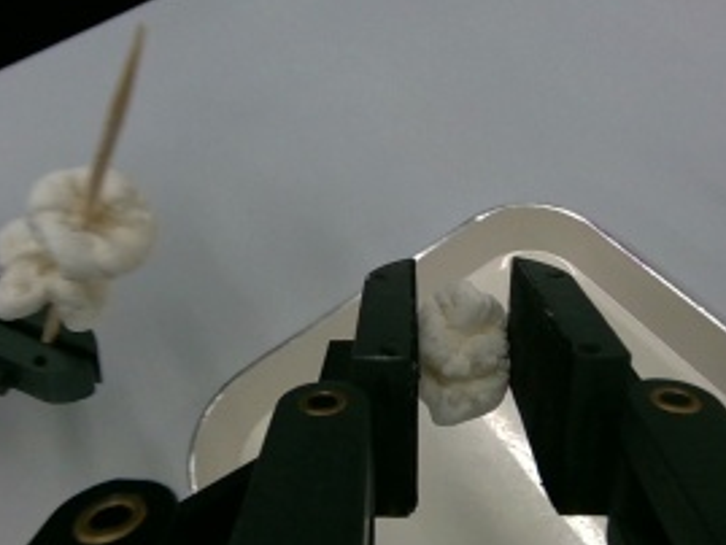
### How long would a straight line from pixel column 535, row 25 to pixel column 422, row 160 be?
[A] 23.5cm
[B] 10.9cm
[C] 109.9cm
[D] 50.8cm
B

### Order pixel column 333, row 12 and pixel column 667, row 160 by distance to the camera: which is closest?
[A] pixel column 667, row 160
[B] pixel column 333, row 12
A

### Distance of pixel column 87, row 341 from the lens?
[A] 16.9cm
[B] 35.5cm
A

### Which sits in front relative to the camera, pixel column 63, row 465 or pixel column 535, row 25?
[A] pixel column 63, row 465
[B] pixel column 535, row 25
A

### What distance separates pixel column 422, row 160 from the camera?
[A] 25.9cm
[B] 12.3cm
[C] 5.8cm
A

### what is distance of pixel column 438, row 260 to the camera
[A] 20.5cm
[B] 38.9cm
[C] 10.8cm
A

